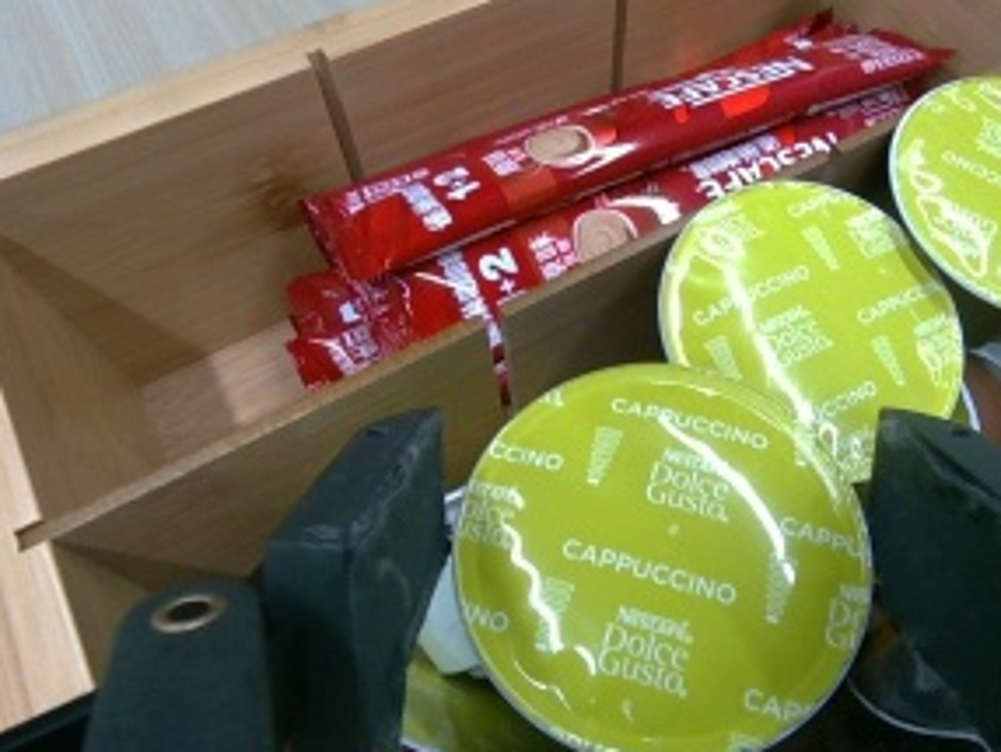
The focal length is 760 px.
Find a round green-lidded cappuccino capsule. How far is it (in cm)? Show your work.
Location: (659, 540)
Endpoints: (456, 566), (869, 566)
Span in the image = 869 - 456 = 413 px
Real span ≈ 4.5 cm
Depth = focal length × real span / span in the image = 760 × 4.5 / 413 = 8.3 cm
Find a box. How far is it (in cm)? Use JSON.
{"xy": [89, 246], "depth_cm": 14.8}
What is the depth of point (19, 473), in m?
0.104
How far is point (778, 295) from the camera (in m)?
0.123
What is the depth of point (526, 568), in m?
0.083
